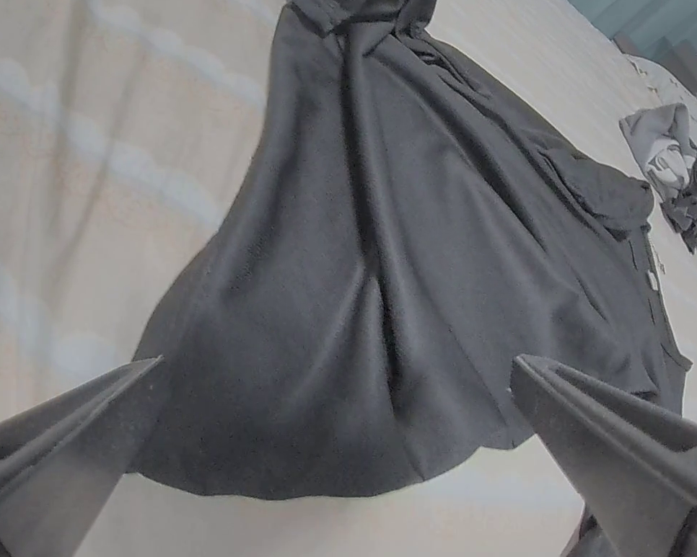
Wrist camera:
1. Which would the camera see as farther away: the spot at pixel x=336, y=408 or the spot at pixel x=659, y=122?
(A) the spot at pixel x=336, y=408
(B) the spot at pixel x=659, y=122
(B) the spot at pixel x=659, y=122
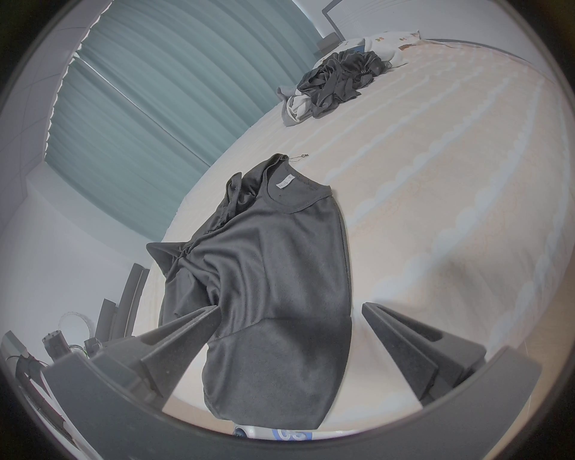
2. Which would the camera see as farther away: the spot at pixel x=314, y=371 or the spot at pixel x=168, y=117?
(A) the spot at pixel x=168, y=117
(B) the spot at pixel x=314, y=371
(A) the spot at pixel x=168, y=117
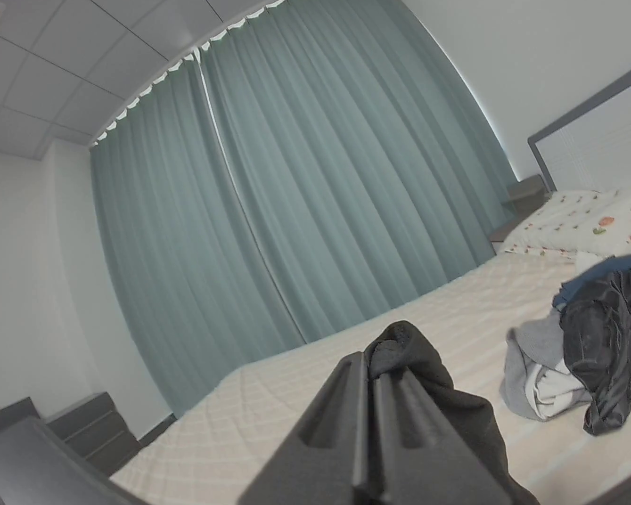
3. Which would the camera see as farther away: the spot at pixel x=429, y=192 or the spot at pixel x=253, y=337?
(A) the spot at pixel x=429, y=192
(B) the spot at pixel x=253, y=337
(B) the spot at pixel x=253, y=337
